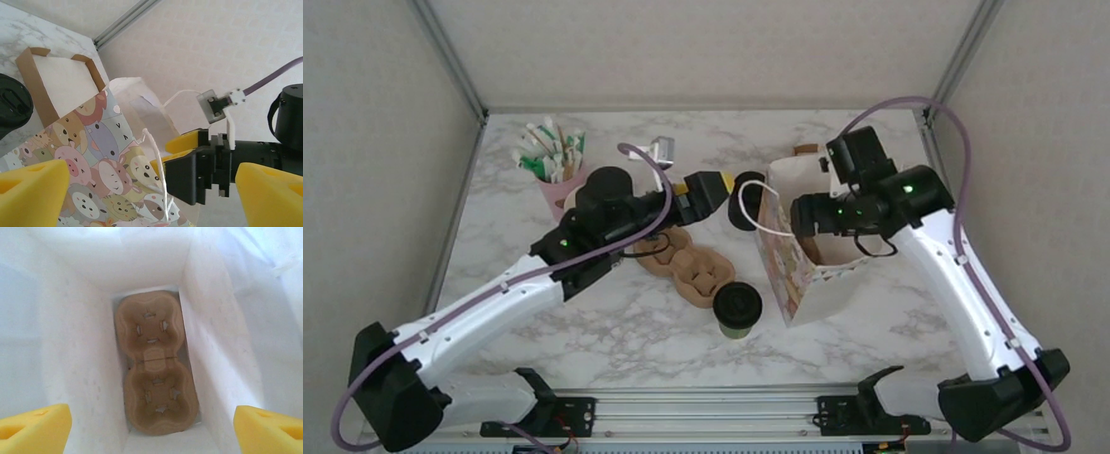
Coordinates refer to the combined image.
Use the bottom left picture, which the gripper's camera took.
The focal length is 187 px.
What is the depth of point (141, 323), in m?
0.32
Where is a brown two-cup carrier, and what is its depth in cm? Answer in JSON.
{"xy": [153, 378], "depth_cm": 30.2}
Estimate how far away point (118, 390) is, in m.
0.26
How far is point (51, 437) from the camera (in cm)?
7.8
